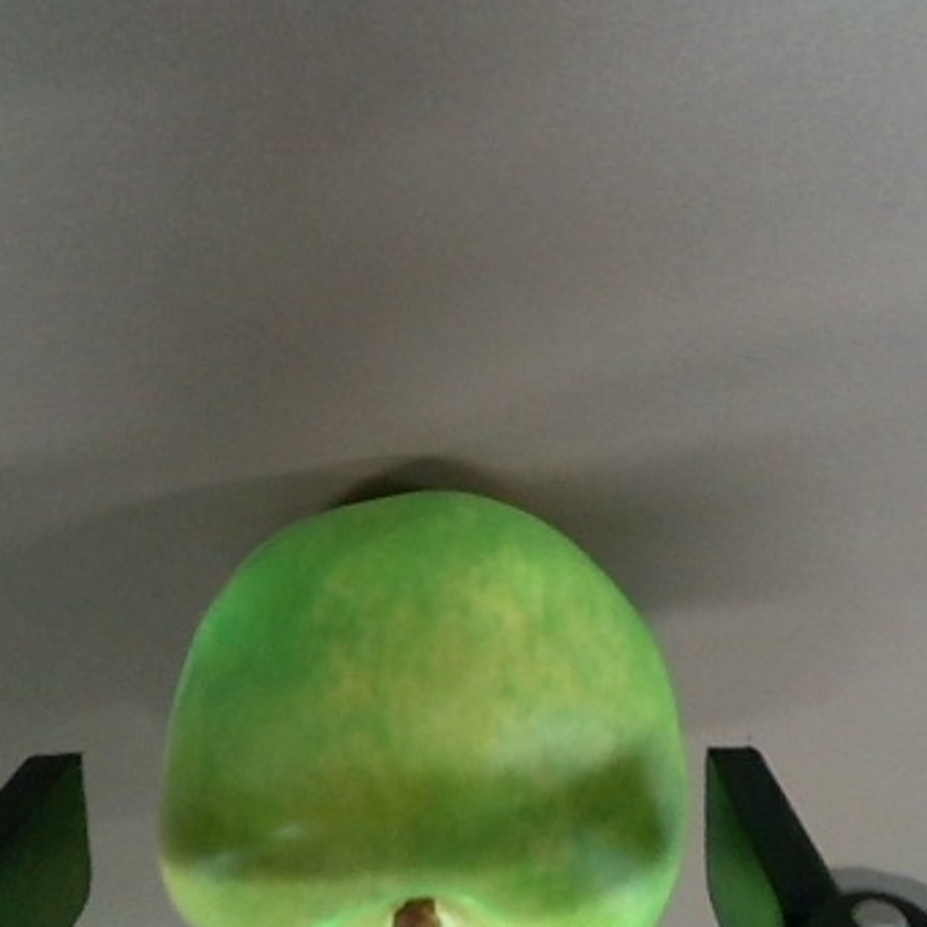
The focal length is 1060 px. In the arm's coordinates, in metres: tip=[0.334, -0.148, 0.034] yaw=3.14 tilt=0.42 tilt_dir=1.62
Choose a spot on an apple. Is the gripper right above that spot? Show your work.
Apple: pixel (425, 789)
Spot straight below the gripper: (396, 770)
Gap right in the picture ≈ 0.005 m
Gap up in the picture ≈ 0.022 m
Picture right, in the arm's axes = (cos(yaw), sin(yaw)) = (cos(3.14), sin(3.14)) = (-1.000, 0.002)
Picture up, in the arm's axes = (-sin(yaw), cos(yaw)) = (-0.002, -1.000)
Move = gap right × picture right + gap up × picture up = 0.005 × (-1.000, 0.002) + 0.022 × (-0.002, -1.000) = (-0.005, -0.022) m
Goal = tip + move = (0.334, -0.148) + (-0.005, -0.022) = (0.329, -0.170) m
Length of the move = √((-0.005)² + (-0.022)²) = 0.023 m
Lined up (within 0.02 m)? 0.023 ≥ 0.02, so no
